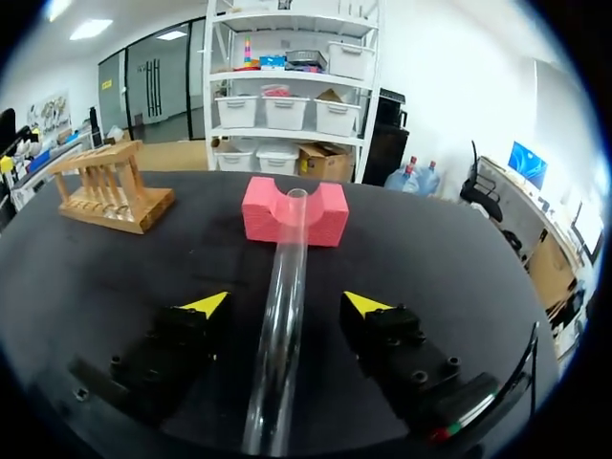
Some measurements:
What's the camera's distance to the spot at pixel (277,93)? In millimetres, please.

Approx. 1082 mm

What's the camera's distance to the spot at pixel (307,134)? In millimetres, please.

Approx. 1248 mm

What's the camera's distance to the spot at pixel (241,270)? In millimetres, please.

Approx. 145 mm

What's the camera's distance to the spot at pixel (247,377)? In millimetres, please.

Approx. 84 mm

What's the camera's distance to the spot at pixel (311,60)? In millimetres, please.

Approx. 1062 mm

What's the camera's distance to the spot at pixel (307,225)? In millimetres, please.

Approx. 154 mm

Tell me how far into the scene the spot at pixel (232,117) sits, measured from the camera. In millimetres, please.

Approx. 1206 mm

